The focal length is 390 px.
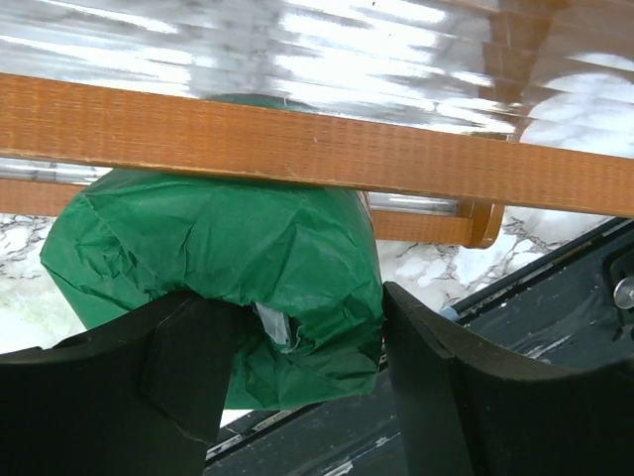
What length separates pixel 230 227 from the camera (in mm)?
110

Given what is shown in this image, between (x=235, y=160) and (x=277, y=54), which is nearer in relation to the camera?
(x=235, y=160)

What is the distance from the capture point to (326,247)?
0.373ft

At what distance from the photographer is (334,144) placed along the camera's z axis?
0.11 metres

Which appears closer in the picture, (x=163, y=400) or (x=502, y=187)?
(x=163, y=400)

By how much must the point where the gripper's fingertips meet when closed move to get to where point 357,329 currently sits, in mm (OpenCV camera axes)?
(18, 9, -26)

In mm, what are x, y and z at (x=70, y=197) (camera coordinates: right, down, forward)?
(-150, -27, 231)

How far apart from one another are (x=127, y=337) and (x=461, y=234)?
0.24 metres

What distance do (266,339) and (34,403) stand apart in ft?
0.28

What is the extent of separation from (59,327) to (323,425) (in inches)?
8.33

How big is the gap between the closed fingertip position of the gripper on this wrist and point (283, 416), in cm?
20.9

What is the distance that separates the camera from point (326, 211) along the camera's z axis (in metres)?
0.12

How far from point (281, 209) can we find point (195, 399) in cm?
5.6

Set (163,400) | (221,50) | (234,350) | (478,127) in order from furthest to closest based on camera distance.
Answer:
(478,127) > (221,50) > (234,350) > (163,400)

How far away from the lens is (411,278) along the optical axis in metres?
0.30

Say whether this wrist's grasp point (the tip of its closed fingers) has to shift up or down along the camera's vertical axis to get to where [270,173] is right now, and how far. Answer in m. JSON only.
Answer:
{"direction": "up", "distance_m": 0.038}

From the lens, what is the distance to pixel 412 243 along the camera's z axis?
0.973ft

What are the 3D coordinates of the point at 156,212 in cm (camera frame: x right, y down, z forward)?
(-4.6, -0.8, 11.0)

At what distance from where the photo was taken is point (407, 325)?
97 millimetres

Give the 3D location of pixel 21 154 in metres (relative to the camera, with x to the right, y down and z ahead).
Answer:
(-0.076, -0.023, 0.098)

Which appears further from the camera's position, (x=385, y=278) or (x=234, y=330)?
(x=385, y=278)

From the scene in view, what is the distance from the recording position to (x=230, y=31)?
0.786 feet

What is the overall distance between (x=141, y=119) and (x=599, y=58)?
13.38 inches

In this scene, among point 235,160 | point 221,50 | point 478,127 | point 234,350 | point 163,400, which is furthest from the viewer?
point 478,127

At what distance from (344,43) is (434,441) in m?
0.25

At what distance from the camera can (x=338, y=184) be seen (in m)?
0.12

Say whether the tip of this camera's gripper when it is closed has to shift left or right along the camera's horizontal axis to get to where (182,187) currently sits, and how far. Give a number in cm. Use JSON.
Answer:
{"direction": "left", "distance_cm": 3.3}
